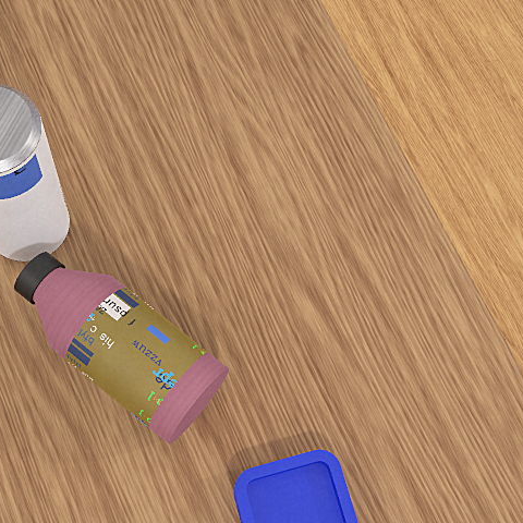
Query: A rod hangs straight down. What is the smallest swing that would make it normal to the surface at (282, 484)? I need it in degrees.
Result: about 0 deg
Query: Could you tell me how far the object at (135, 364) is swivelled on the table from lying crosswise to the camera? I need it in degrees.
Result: about 38 deg
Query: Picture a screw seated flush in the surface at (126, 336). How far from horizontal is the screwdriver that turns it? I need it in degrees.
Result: about 89 deg
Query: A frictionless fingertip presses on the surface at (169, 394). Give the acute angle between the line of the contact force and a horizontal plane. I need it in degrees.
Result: about 69 deg
